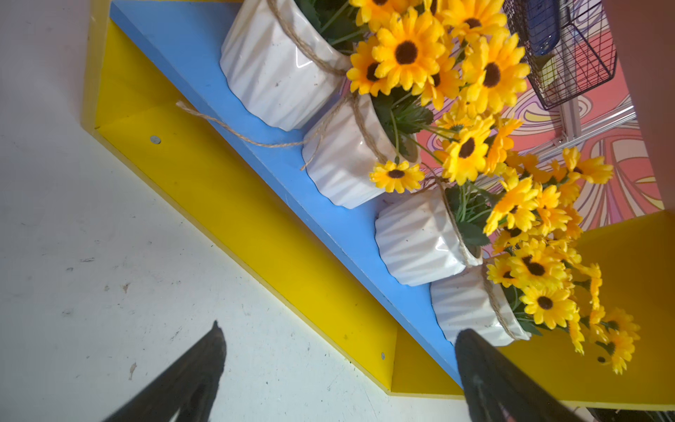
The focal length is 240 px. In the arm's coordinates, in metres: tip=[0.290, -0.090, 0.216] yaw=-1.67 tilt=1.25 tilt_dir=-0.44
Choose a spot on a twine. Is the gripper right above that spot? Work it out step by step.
Twine: at (239, 135)
Going straight down, the gripper lands at: (173, 370)
Error right in the image ≈ -0.049 m (measured parallel to the ground, though from here the point appears right of the landing spot)
Error up in the image ≈ 0.127 m
Image right, in the arm's axes = (cos(yaw), sin(yaw)) = (cos(-1.67), sin(-1.67)) = (-0.099, -0.995)
Image up, in the arm's axes = (-sin(yaw), cos(yaw)) = (0.995, -0.099)
Move = error right · image right + error up · image up = -0.049 · (-0.099, -0.995) + 0.127 · (0.995, -0.099) = (0.131, 0.036) m
Goal = tip + move = (0.290, -0.090) + (0.131, 0.036) = (0.421, -0.054) m
Distance to move = √(0.131² + 0.036²) = 0.136 m
Lined up (within 0.02 m)? 0.136 ≥ 0.02, so no
